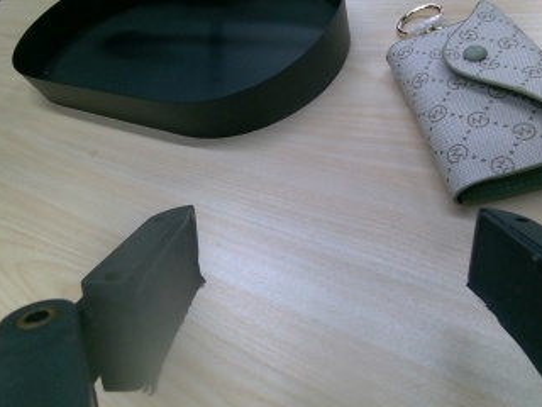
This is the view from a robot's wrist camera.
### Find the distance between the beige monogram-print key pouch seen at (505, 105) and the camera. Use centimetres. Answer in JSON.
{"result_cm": 14.9}

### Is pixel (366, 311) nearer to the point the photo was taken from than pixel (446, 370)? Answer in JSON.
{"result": false}

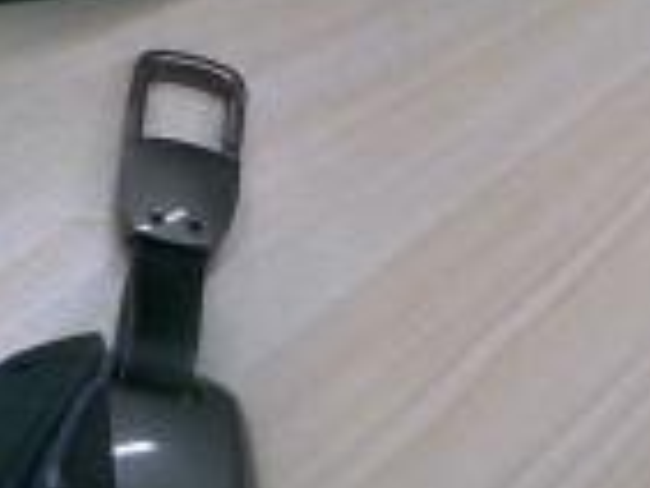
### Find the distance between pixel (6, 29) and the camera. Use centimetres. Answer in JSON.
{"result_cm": 18.5}

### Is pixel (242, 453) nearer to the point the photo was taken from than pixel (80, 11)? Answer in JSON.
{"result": true}

